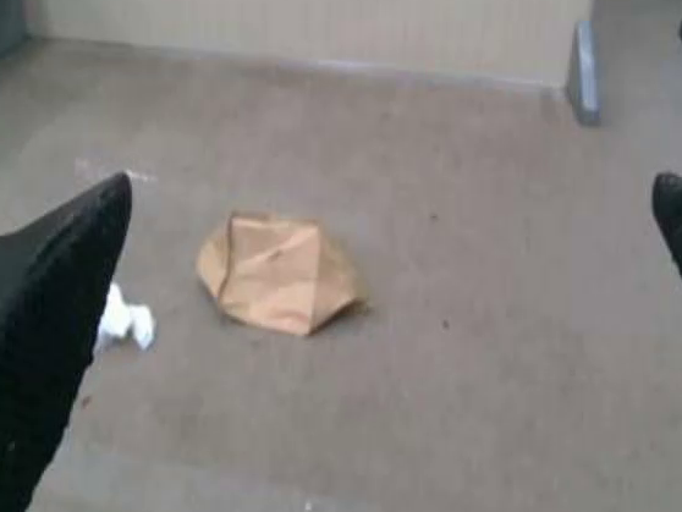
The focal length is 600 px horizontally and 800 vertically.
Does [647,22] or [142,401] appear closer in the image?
[142,401]

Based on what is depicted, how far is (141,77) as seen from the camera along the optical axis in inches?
47.44

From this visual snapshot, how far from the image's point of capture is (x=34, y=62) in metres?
1.267

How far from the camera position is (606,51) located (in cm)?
129.6

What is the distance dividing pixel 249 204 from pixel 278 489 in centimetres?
39.0

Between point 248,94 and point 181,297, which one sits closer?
point 181,297

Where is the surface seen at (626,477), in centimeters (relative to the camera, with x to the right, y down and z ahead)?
(24.0, 13.9, 51.7)

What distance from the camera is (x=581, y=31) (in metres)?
1.081

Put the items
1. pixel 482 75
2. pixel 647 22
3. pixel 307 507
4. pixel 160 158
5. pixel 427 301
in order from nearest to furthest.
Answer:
pixel 307 507 < pixel 427 301 < pixel 160 158 < pixel 482 75 < pixel 647 22

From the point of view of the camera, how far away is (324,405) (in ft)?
1.889

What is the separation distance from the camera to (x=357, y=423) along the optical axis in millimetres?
559

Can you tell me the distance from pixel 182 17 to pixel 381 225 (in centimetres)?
75.1

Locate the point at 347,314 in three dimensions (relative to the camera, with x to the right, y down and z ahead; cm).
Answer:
(0.7, 4.8, 66.9)

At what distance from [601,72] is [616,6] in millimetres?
448

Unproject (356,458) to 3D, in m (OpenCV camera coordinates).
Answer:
(0.013, 0.131, 0.533)

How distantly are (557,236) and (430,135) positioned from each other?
29.4 cm

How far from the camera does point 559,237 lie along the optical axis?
775 millimetres

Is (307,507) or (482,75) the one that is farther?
(482,75)

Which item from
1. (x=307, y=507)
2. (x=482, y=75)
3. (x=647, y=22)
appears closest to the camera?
(x=307, y=507)

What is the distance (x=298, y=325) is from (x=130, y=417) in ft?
0.596

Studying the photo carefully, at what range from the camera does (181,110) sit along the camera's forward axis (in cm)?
108.6

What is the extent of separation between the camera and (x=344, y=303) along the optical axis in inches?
26.37

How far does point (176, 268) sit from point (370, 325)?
0.808ft
